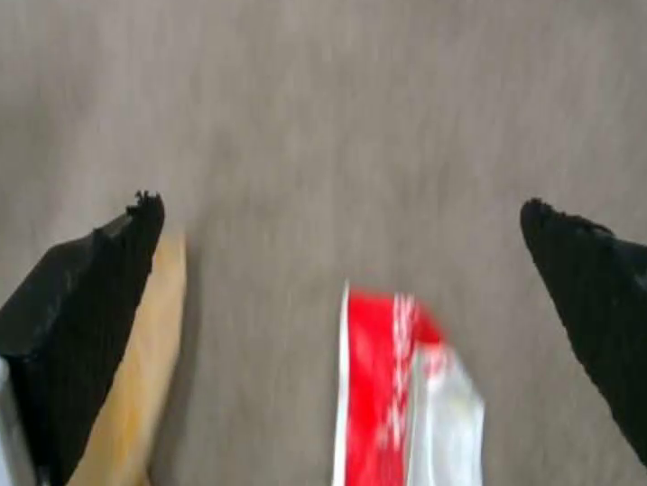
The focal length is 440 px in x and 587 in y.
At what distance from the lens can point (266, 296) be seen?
357 millimetres

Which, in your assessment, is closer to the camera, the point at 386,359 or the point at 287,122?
the point at 386,359

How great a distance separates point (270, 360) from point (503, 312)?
176 mm

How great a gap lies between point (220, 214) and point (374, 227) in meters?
0.133

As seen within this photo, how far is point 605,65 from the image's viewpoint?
36.6 cm

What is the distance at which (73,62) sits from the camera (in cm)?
45.5

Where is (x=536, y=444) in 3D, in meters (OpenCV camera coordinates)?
(0.143, 0.101, 0.304)

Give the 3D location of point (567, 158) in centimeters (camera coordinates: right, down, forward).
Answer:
(19.3, -5.1, 35.1)

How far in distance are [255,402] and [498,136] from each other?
0.828ft

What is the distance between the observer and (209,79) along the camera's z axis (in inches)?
16.62

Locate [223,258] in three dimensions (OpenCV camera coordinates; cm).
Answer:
(-8.5, 1.0, 37.1)

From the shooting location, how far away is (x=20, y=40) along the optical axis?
1.564 feet

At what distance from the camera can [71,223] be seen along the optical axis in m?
0.402

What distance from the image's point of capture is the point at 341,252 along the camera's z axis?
14.05 inches

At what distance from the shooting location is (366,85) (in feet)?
1.294

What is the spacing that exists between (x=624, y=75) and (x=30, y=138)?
1.822 feet

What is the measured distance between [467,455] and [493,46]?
257mm

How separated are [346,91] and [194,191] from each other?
15.3 centimetres

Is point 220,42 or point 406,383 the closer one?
point 406,383

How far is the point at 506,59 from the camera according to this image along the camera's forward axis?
381 millimetres

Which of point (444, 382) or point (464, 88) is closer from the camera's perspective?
point (444, 382)
